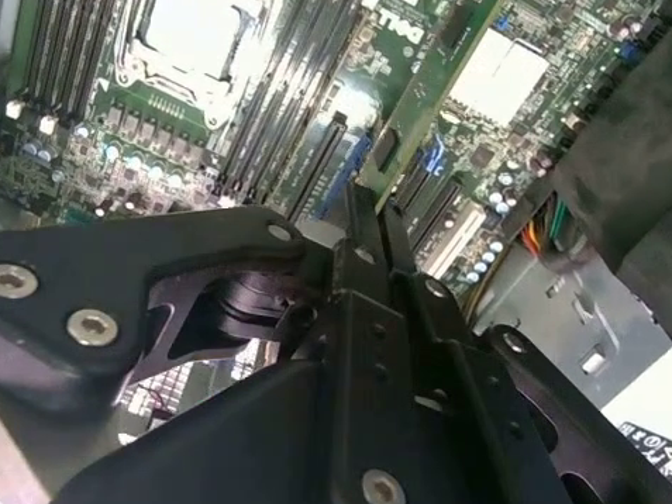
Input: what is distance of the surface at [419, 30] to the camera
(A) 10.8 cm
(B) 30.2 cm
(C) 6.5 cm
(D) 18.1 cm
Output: (B)
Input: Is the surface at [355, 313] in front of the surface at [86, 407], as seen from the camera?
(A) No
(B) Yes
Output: (A)
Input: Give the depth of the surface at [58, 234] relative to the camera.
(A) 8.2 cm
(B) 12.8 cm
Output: (A)
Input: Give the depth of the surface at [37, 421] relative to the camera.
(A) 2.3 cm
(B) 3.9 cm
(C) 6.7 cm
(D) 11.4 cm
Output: (C)
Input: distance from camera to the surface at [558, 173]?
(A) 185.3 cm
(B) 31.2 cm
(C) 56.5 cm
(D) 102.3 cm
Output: (B)
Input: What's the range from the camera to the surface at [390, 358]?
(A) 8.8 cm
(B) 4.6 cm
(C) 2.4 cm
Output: (A)
